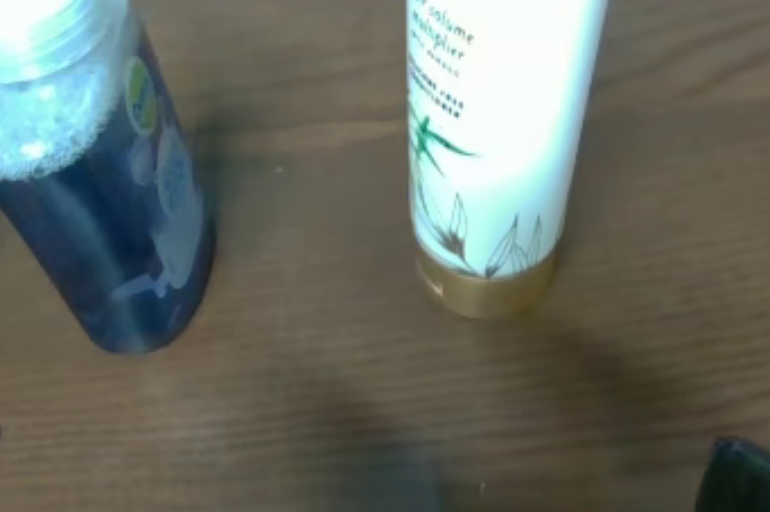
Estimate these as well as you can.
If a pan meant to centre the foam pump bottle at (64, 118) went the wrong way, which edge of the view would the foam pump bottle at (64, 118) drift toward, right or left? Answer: left
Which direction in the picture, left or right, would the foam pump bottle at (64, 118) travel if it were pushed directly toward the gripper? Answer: right
